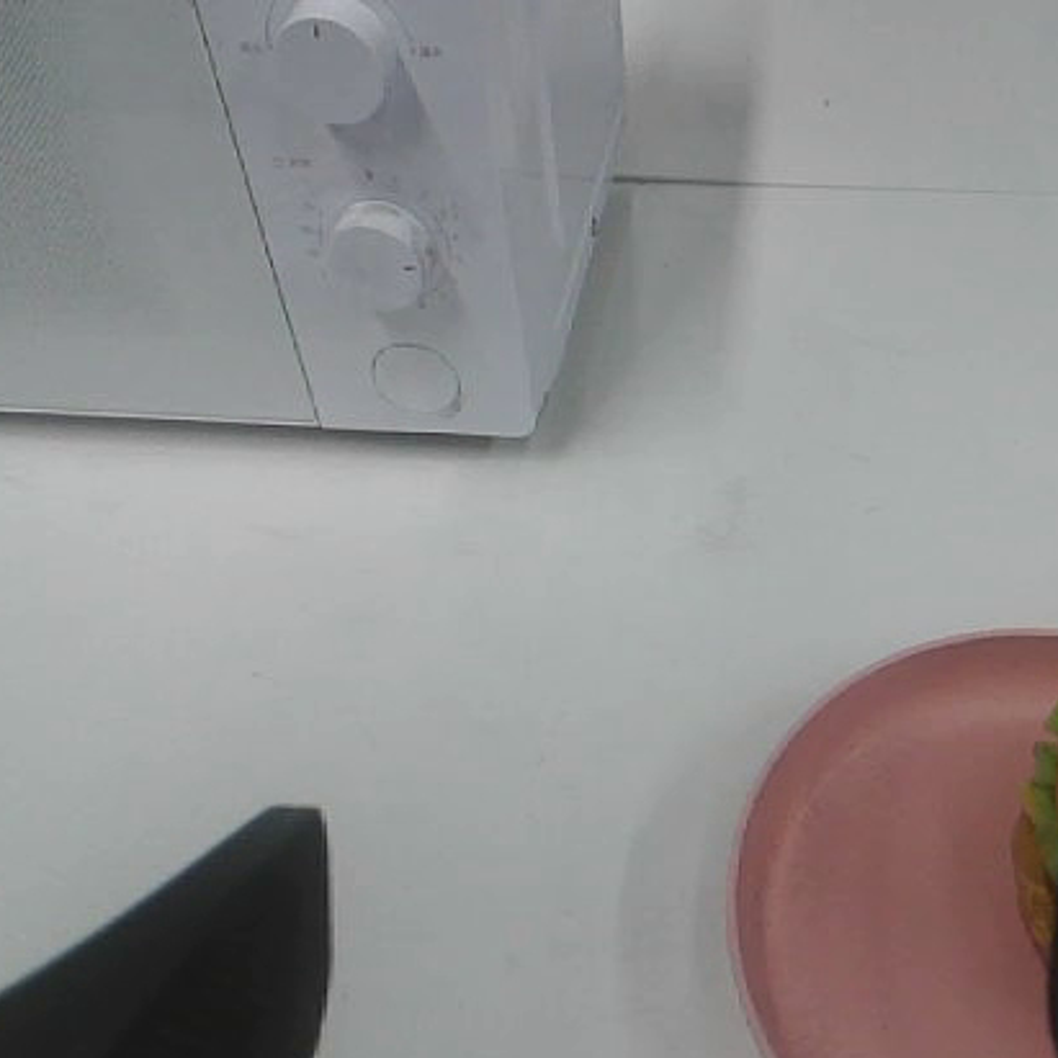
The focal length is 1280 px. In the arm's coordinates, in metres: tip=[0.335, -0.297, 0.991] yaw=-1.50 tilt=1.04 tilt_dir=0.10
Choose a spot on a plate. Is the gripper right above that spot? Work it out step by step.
Plate: at (871, 953)
Spot straight below the gripper: below the image
Gap right in the image: about 0.043 m
Gap up in the image: about 0.100 m
Image right, in the arm's axes = (cos(yaw), sin(yaw)) = (cos(-1.50), sin(-1.50)) = (0.071, -0.997)
Image up, in the arm's axes = (-sin(yaw), cos(yaw)) = (0.997, 0.071)
Move = gap right * image right + gap up * image up = 0.043 * (0.071, -0.997) + 0.100 * (0.997, 0.071) = (0.103, -0.036) m
New position = tip + move = (0.335, -0.297) + (0.103, -0.036) = (0.438, -0.333) m
Distance to move = sqrt(0.103^2 + (-0.036)^2) = 0.109 m
Lined up (within 0.02 m)? 0.109 >= 0.02, so no
